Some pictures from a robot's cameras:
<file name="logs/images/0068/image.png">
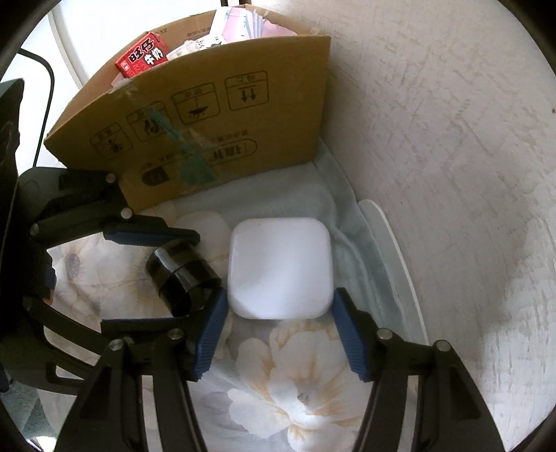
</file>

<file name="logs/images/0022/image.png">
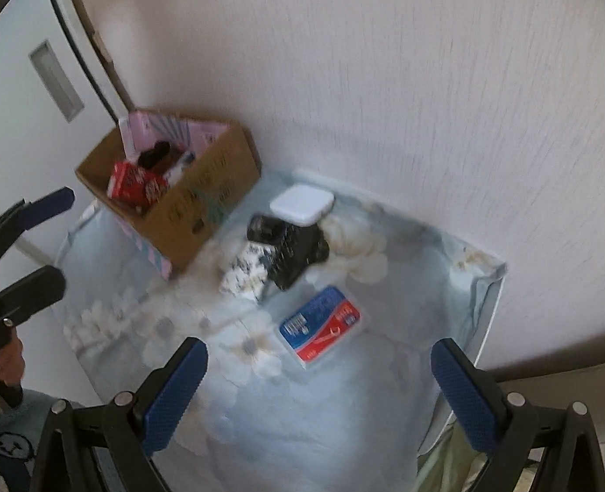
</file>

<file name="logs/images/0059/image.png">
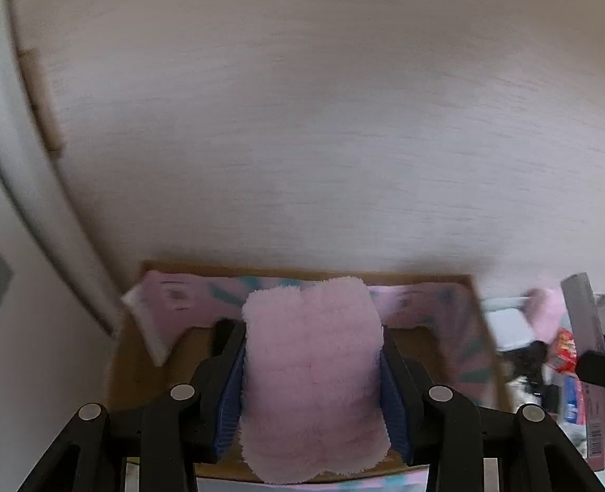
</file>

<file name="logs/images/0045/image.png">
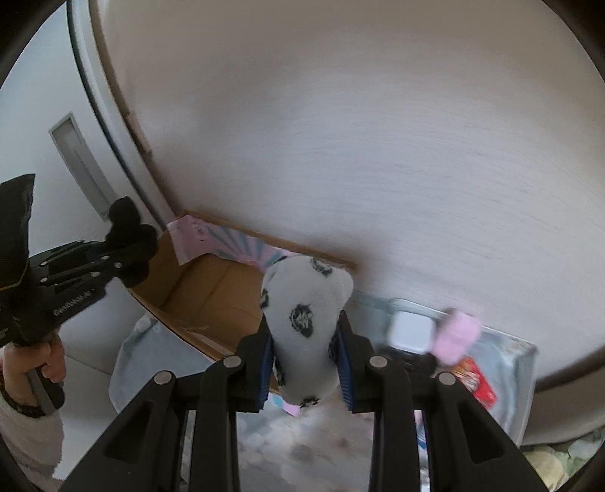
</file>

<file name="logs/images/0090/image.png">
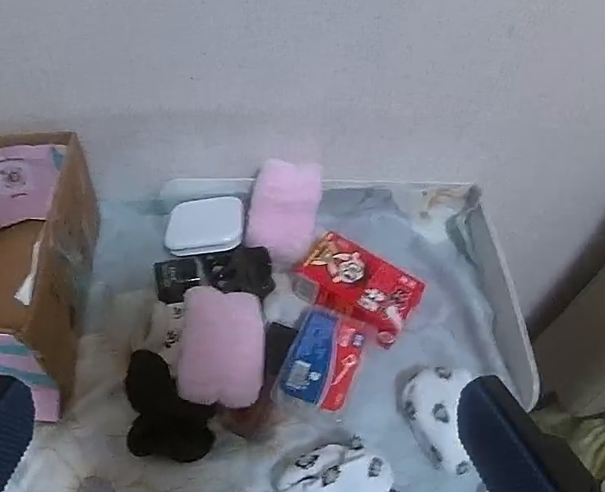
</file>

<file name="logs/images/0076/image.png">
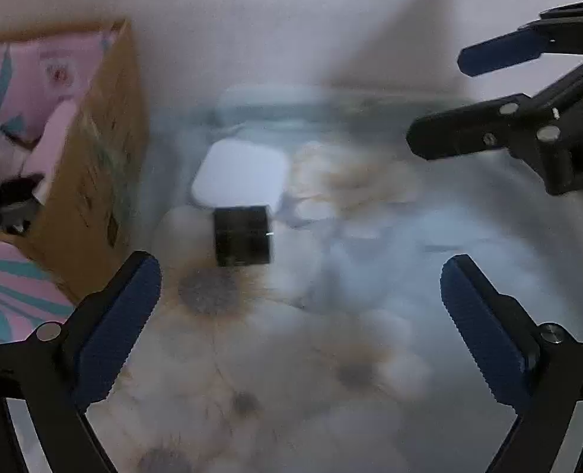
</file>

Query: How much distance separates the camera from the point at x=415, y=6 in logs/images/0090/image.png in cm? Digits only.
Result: 28.7
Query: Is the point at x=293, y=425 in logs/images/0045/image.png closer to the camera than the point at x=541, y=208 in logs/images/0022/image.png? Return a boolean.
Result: false
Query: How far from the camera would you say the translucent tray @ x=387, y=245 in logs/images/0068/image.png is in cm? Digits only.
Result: 11.3
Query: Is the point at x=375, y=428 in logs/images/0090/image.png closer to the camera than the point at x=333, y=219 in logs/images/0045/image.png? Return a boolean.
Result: false
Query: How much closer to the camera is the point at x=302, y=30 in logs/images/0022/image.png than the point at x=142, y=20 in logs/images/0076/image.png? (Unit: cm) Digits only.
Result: 2.8
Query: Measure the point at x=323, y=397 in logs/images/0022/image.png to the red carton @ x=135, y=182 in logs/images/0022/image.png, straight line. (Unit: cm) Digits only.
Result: 31.6
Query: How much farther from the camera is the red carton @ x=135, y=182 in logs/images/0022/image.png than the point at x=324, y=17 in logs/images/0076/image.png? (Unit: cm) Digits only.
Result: 7.8
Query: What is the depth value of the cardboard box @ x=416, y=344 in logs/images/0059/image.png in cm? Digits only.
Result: 30.8
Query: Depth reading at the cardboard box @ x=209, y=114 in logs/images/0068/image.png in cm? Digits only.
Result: 10.5
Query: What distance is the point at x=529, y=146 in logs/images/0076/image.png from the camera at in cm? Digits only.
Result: 11.4
